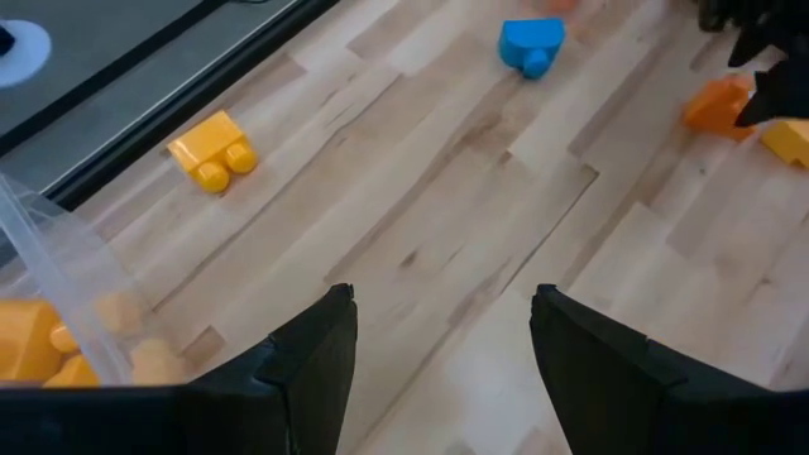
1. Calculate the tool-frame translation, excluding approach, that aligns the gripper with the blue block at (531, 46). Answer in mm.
119 mm to the right, then 93 mm up.
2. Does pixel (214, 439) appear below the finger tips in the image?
Yes.
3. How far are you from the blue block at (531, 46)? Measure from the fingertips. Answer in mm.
403 mm.
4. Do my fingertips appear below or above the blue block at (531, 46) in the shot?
Below.
